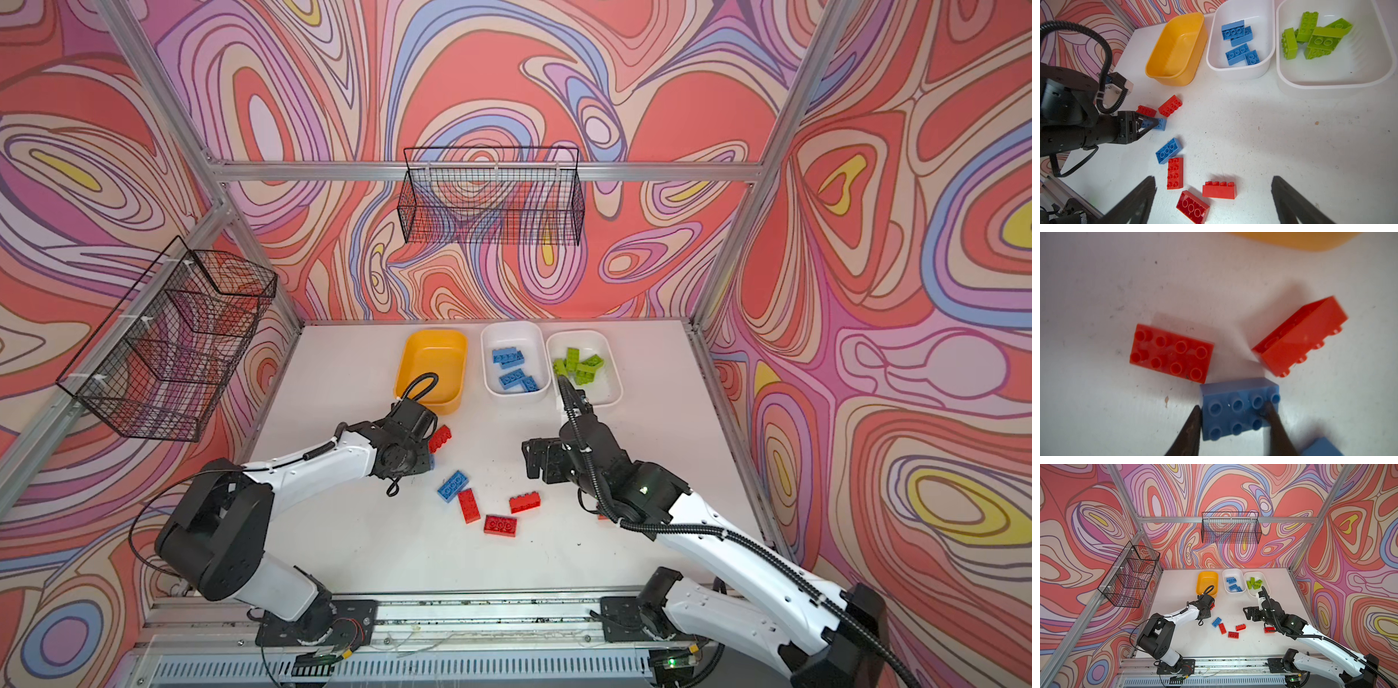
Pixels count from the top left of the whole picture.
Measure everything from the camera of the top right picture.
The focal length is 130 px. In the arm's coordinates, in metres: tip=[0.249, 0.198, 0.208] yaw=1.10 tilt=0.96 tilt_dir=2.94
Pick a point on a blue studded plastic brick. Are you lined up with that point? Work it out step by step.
Blue studded plastic brick: at (1162, 124)
Spot straight below the gripper: (1244, 177)
Gap right in the picture ≈ -0.212 m
Gap up in the picture ≈ 0.129 m
Picture right, in the arm's axes = (cos(yaw), sin(yaw)) = (cos(1.10), sin(1.10)) = (0.454, 0.891)
Picture up, in the arm's axes = (-sin(yaw), cos(yaw)) = (-0.891, 0.454)
Move = gap right * picture right + gap up * picture up = -0.212 * (0.454, 0.891) + 0.129 * (-0.891, 0.454) = (-0.211, -0.130) m
Target = tip + move = (0.249, 0.198) + (-0.211, -0.130) = (0.038, 0.068) m
Distance to move = sqrt((-0.211)^2 + (-0.130)^2) = 0.248 m
Lined up (within 0.02 m)? 0.248 >= 0.02, so no
